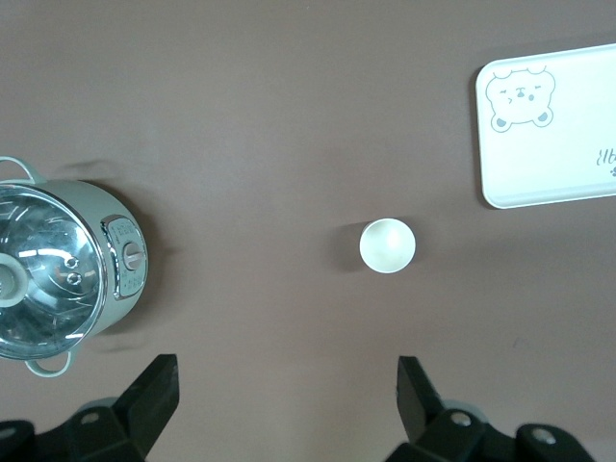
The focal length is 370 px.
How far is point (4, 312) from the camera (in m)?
0.52
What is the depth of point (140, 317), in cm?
63.7
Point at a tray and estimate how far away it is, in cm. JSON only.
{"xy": [546, 106], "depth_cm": 56.1}
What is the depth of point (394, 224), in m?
0.53
